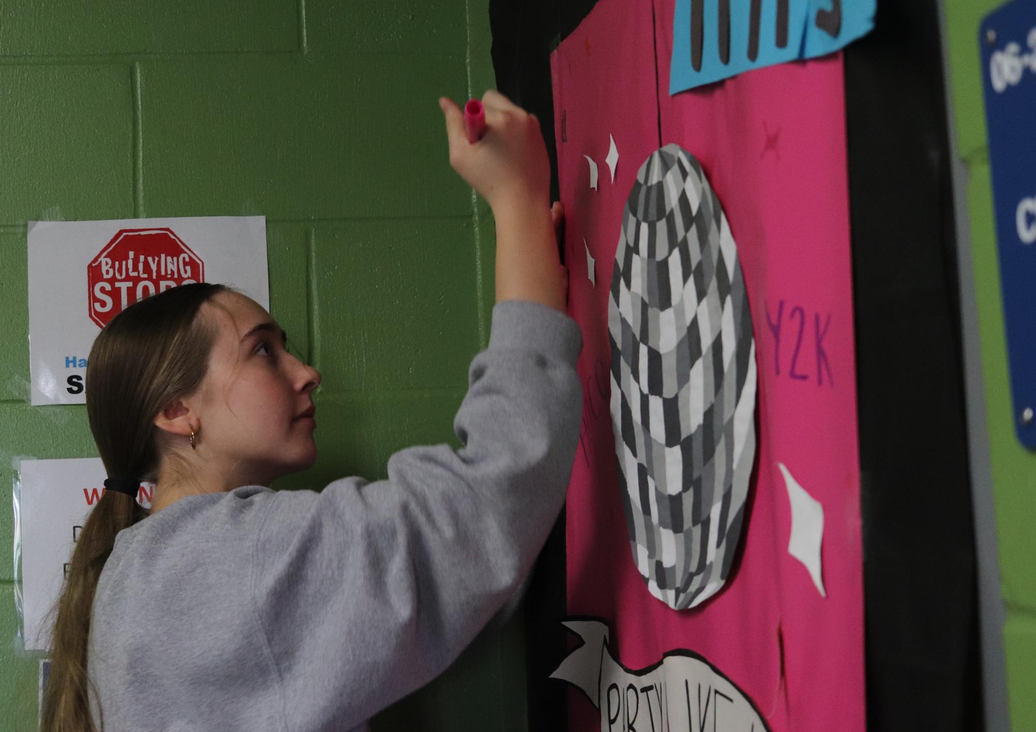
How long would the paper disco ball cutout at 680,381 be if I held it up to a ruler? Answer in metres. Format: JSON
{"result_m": 0.39}
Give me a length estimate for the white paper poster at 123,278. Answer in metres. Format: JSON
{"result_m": 0.31}
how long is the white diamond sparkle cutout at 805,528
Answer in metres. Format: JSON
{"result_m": 0.10}
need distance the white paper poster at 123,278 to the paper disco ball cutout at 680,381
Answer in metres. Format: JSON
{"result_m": 0.84}
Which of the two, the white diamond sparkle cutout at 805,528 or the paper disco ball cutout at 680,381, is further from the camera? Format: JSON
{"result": "paper disco ball cutout"}
